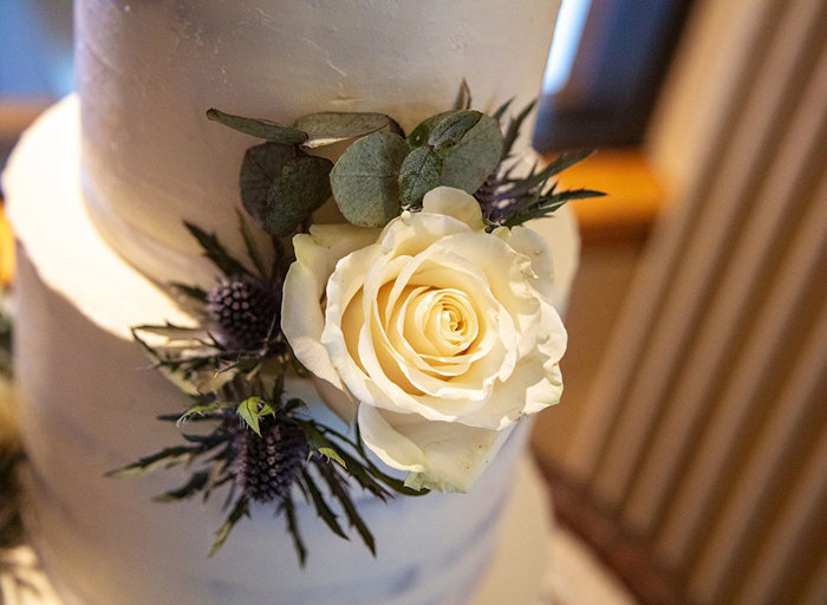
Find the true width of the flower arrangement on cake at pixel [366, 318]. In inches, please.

4.7 inches.

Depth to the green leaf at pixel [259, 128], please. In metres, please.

0.358 metres.

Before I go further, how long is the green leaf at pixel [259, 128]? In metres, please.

0.027 metres.

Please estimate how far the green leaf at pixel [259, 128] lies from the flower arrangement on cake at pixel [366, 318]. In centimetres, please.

6.0 centimetres.

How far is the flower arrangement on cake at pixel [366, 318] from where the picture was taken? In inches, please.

13.5 inches.

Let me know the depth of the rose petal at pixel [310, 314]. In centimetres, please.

35.4 centimetres.

